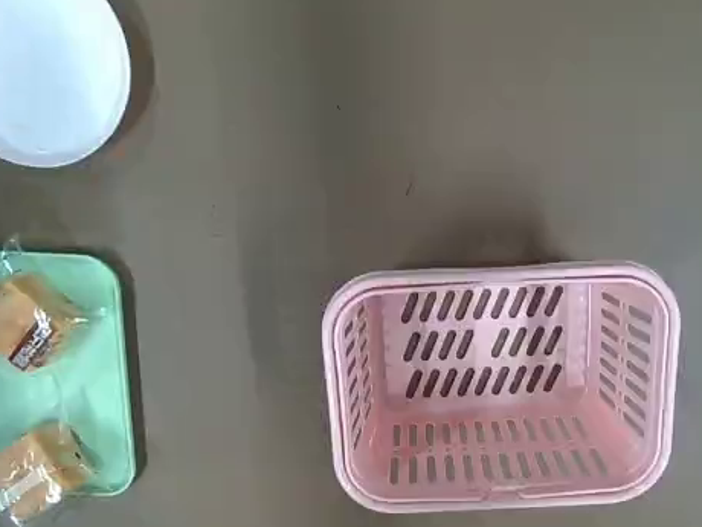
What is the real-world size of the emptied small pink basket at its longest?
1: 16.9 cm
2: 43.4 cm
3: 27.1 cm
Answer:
3: 27.1 cm
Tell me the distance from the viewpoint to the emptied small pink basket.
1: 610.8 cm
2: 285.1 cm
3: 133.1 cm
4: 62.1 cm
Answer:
4: 62.1 cm
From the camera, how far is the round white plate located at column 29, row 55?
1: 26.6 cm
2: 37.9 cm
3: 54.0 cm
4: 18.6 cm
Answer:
3: 54.0 cm
